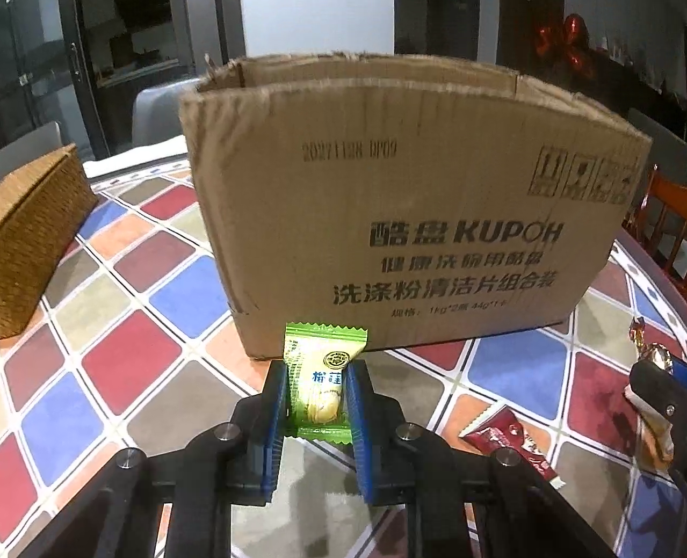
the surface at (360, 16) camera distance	98.9 centimetres
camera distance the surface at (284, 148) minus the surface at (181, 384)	-7.5 centimetres
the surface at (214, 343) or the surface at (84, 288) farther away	the surface at (84, 288)
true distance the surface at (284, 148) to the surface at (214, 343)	14.5 centimetres
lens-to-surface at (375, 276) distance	15.0 centimetres
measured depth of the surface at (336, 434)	10.3 centimetres
